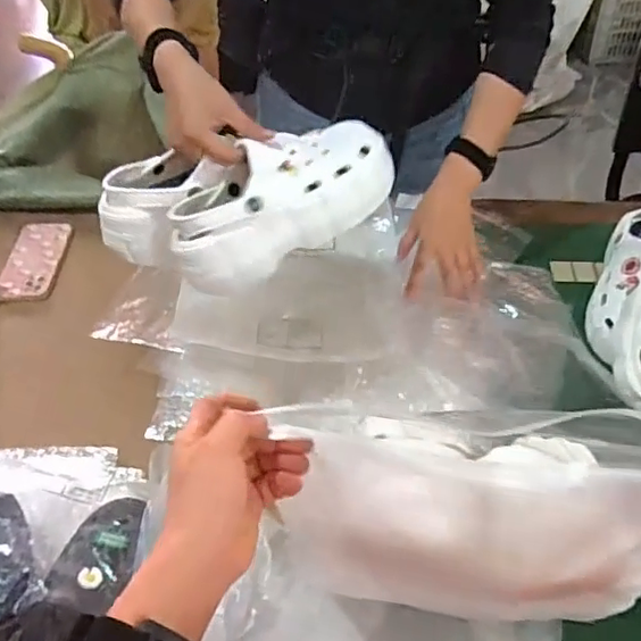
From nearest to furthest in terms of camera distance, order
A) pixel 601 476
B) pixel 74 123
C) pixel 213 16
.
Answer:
pixel 601 476 → pixel 74 123 → pixel 213 16

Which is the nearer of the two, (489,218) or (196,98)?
(196,98)

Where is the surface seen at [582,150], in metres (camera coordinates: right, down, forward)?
(0.876, -0.568, 2.241)

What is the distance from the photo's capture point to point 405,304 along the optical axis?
85.0 centimetres

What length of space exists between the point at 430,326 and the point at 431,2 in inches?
16.95

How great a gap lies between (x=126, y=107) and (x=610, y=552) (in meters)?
1.21

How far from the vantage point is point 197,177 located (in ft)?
2.28

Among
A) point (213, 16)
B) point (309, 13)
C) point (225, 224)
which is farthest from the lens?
point (213, 16)

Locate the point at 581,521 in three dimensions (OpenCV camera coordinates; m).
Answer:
(0.160, 0.123, 0.414)

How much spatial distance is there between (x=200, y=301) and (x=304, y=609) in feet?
1.30

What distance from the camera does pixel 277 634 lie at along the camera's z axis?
2.116 feet

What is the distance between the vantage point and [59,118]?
1237mm

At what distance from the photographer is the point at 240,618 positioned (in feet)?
2.06

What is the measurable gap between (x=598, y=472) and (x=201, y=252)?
0.41m

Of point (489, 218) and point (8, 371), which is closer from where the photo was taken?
point (8, 371)

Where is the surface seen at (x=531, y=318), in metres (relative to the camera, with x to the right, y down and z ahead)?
(0.279, -0.002, 0.889)

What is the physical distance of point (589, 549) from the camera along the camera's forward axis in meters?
0.41

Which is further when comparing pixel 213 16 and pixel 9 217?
pixel 213 16

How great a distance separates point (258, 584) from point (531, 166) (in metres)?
2.00

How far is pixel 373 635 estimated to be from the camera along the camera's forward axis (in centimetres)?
65.9

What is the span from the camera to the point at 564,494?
16.38 inches

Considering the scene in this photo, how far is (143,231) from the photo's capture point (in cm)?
70.3

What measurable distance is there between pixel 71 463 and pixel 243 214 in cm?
36.2
